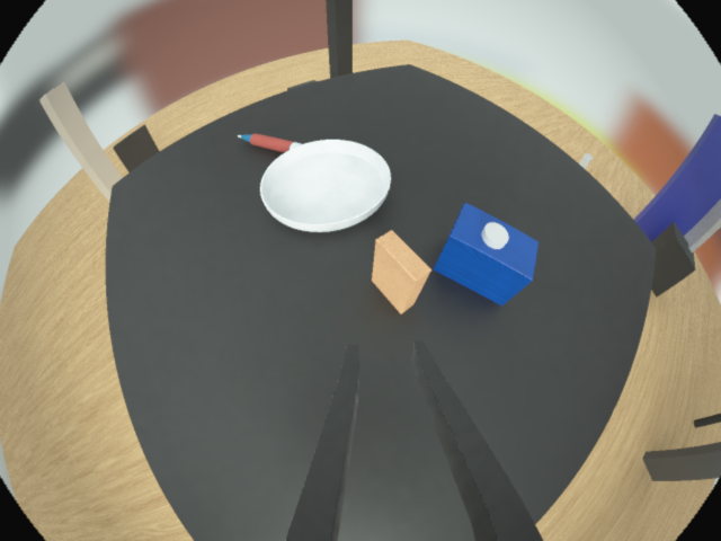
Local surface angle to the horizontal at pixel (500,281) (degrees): 90
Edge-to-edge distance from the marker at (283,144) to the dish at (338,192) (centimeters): 0.5
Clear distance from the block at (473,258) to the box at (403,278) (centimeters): 3.7
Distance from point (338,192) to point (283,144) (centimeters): 11.4
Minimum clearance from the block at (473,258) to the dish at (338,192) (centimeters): 7.1
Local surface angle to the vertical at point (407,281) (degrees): 1
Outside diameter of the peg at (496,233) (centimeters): 2.1
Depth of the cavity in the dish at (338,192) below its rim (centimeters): 1.6
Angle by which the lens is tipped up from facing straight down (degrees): 29
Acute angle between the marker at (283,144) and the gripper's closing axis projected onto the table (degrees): 30
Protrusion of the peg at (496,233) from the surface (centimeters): 0.6
